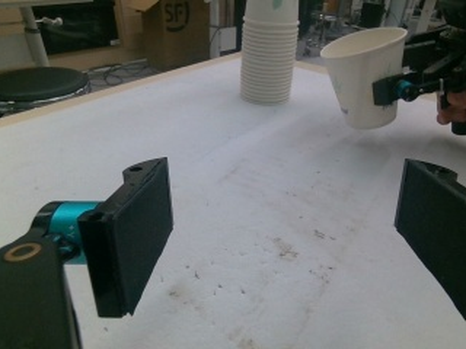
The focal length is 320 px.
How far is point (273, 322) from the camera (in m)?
0.173
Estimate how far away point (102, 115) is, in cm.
37.4
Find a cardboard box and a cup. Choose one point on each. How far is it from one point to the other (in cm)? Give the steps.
Cardboard box: pixel (175, 18), depth ≈ 233.1 cm
Cup: pixel (361, 57), depth ≈ 27.9 cm
Offset in the image plane ≈ 126.2 cm
Depth offset = 233.1 - 27.9 = 205.2 cm
Total distance = √(offset in the image plane² + depth offset²) = √(126.2² + 205.2²) = 240.9 cm
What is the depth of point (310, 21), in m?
3.383
